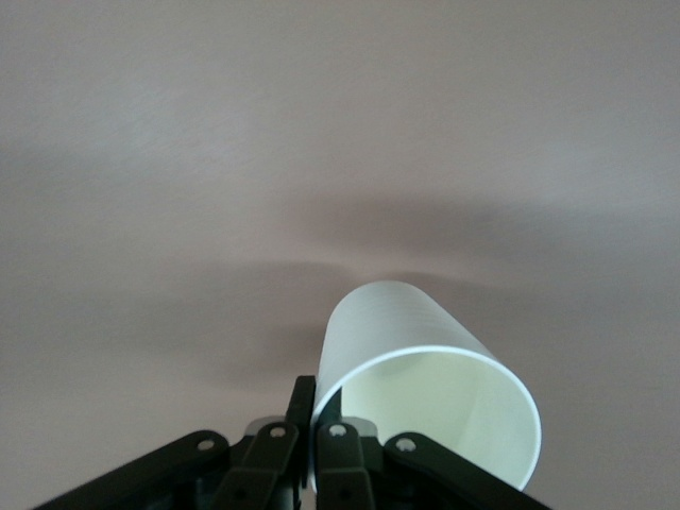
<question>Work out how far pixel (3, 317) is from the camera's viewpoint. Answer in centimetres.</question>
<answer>approx. 24.0cm</answer>
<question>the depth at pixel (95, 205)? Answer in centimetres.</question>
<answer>approx. 23.0cm</answer>
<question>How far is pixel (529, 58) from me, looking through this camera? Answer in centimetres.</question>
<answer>approx. 22.3cm</answer>
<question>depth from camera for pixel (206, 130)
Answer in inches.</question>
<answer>approx. 8.8in</answer>
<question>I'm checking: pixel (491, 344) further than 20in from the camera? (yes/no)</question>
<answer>no</answer>
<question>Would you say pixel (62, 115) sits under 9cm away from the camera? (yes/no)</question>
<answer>no</answer>
